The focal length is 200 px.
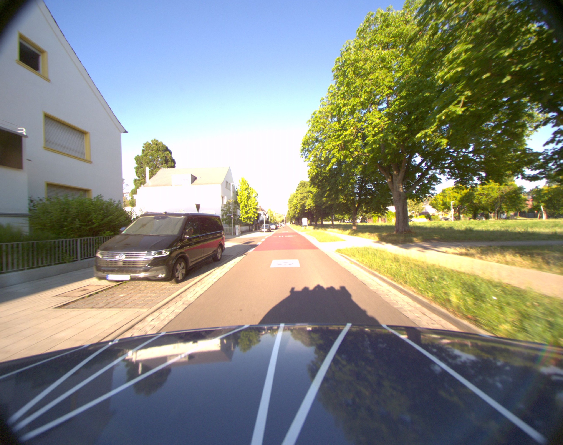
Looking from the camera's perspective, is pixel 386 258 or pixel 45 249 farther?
pixel 386 258

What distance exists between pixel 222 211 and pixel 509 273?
2953 cm

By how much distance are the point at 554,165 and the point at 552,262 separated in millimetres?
3625

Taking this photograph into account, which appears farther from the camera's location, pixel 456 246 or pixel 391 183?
pixel 391 183

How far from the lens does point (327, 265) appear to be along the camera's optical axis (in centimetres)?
826

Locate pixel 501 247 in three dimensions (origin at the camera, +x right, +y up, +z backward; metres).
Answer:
(10.59, -1.10, -9.57)

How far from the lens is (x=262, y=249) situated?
12.3 m

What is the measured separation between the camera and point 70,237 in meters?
6.56

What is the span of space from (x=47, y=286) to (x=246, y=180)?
35.6 metres

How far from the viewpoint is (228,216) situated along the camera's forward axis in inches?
1146

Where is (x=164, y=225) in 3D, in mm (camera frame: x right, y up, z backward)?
(-3377, -31, -5651)

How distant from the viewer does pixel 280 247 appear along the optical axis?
1306cm

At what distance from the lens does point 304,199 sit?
142 feet

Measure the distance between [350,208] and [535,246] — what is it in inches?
565

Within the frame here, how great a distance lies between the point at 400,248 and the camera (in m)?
11.6

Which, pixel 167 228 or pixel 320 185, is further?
pixel 320 185

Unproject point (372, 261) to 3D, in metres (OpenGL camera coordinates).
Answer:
(3.56, -1.44, -7.83)

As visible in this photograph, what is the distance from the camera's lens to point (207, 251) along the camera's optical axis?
6910 millimetres

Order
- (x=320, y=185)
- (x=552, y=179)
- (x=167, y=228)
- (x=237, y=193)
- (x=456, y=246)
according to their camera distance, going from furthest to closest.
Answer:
(x=237, y=193)
(x=320, y=185)
(x=456, y=246)
(x=552, y=179)
(x=167, y=228)

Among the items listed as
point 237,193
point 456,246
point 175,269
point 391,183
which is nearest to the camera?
point 175,269

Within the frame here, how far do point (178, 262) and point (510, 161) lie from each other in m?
18.0

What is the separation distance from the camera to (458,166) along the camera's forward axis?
44.4ft

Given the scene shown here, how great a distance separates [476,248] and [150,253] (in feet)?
44.8
